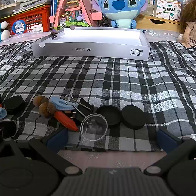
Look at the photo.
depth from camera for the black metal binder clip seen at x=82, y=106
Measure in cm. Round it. 17 centimetres
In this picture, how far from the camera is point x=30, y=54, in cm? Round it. 36 centimetres
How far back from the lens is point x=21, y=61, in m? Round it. 0.33 metres
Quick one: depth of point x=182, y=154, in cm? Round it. 6 centimetres
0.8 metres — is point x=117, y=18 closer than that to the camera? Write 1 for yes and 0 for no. 1
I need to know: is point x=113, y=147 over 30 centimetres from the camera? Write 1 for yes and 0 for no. 0
